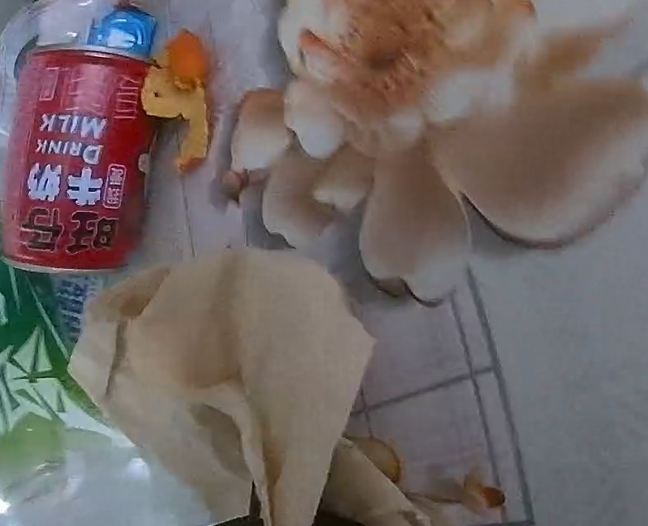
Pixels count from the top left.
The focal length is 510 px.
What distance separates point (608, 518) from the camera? About 0.064 m from the camera.
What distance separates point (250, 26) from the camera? About 0.161 m from the camera.
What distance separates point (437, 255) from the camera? About 0.097 m from the camera.
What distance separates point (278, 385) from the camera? About 0.100 m from the camera.
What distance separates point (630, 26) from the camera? About 0.067 m from the camera.
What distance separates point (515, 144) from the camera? About 0.085 m from the camera.
